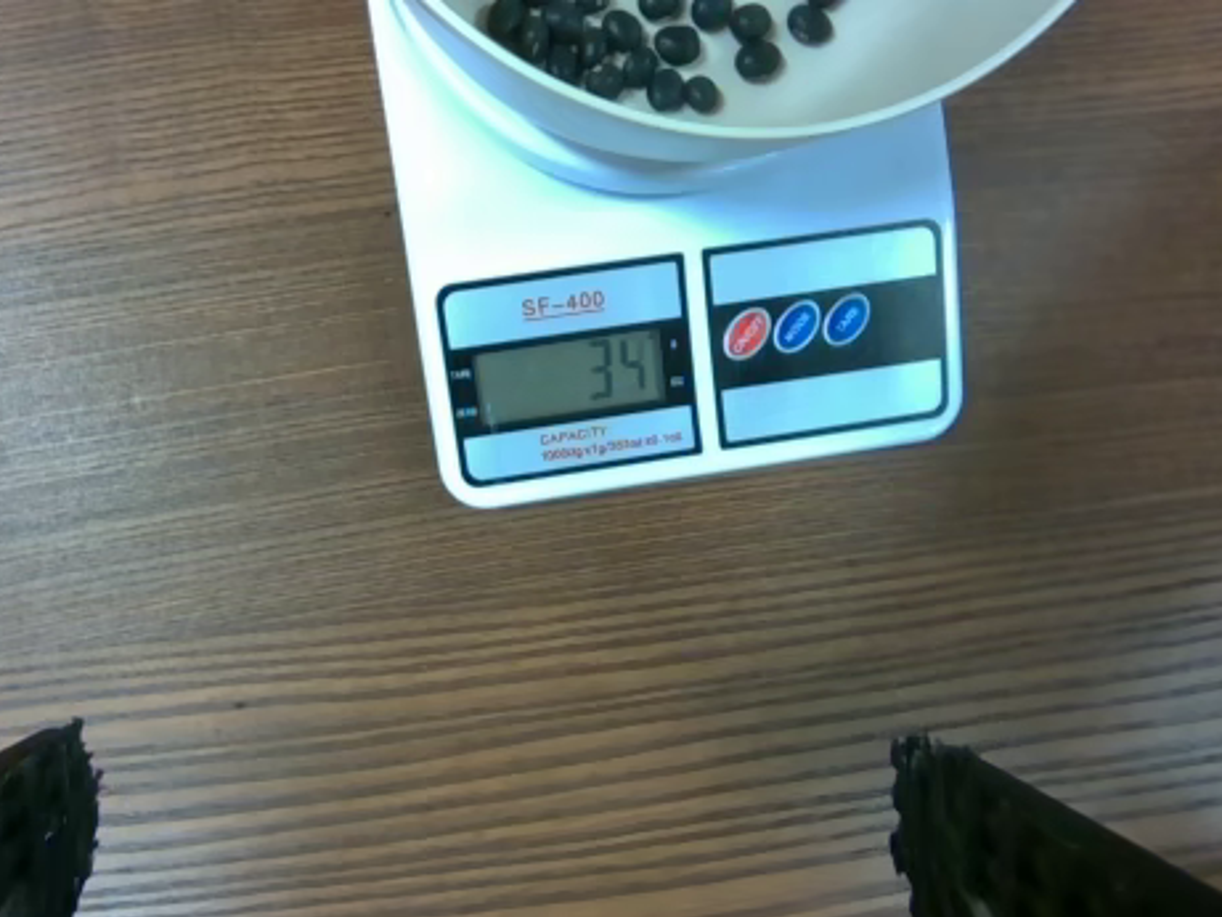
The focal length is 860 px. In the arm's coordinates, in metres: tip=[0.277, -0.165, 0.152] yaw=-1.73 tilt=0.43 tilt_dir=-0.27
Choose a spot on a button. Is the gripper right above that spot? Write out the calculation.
Button: at (849, 314)
Spot straight below the gripper: (481, 575)
Offset right in the picture: about 0.102 m
Offset up in the picture: about 0.076 m
Picture right, in the arm's axes = (cos(yaw), sin(yaw)) = (cos(-1.73), sin(-1.73)) = (-0.159, -0.987)
Picture up, in the arm's axes = (-sin(yaw), cos(yaw)) = (0.987, -0.159)
Move = offset right * picture right + offset up * picture up = 0.102 * (-0.159, -0.987) + 0.076 * (0.987, -0.159) = (0.059, -0.113) m
Goal = tip + move = (0.277, -0.165) + (0.059, -0.113) = (0.336, -0.278) m
Length of the move = sqrt(0.059^2 + (-0.113)^2) = 0.127 m
Lined up (within 0.02 m)? 0.127 >= 0.02, so no
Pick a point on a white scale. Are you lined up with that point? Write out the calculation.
White scale: at (690, 316)
Spot straight below the gripper: (481, 575)
Offset right in the picture: about 0.057 m
Offset up in the picture: about 0.074 m
Picture right, in the arm's axes = (cos(yaw), sin(yaw)) = (cos(-1.73), sin(-1.73)) = (-0.159, -0.987)
Picture up, in the arm's axes = (-sin(yaw), cos(yaw)) = (0.987, -0.159)
Move = offset right * picture right + offset up * picture up = 0.057 * (-0.159, -0.987) + 0.074 * (0.987, -0.159) = (0.064, -0.068) m
Goal = tip + move = (0.277, -0.165) + (0.064, -0.068) = (0.341, -0.233) m
Length of the move = sqrt(0.064^2 + (-0.068)^2) = 0.093 m
Lined up (within 0.02 m)? 0.093 >= 0.02, so no
